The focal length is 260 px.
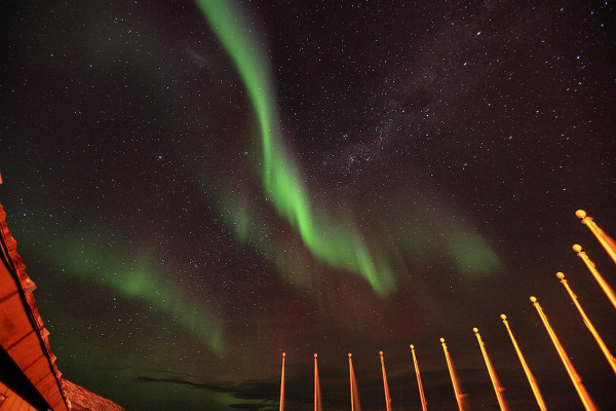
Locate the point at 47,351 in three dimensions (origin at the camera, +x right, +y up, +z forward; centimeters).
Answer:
(-391, -220, 396)

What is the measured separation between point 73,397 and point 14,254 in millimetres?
56562

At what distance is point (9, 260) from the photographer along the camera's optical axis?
282 cm

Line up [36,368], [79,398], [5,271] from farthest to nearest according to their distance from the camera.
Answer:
[79,398] > [36,368] > [5,271]

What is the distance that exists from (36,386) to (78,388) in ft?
208

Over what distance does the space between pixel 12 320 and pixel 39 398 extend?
2609 mm

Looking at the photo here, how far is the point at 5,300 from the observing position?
2881 millimetres

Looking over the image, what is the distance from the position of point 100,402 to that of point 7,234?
65.6 metres

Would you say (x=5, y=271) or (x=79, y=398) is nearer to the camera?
(x=5, y=271)

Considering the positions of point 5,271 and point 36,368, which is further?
point 36,368

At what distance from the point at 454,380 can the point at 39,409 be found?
2569 centimetres

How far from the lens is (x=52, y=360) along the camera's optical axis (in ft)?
13.8

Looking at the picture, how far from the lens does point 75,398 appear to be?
40406 millimetres

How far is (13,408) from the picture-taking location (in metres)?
4.07

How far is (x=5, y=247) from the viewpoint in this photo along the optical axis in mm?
2738

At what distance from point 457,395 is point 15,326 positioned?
26.8m

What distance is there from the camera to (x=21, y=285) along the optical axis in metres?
3.04

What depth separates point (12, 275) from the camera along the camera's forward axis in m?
2.95

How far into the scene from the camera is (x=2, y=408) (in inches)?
150

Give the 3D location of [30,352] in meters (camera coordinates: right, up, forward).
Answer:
(-3.77, -2.00, 3.58)

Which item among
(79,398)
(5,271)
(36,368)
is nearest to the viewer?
(5,271)

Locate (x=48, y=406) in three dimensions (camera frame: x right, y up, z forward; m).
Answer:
(-4.68, -3.62, 4.77)

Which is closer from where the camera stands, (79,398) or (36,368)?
(36,368)
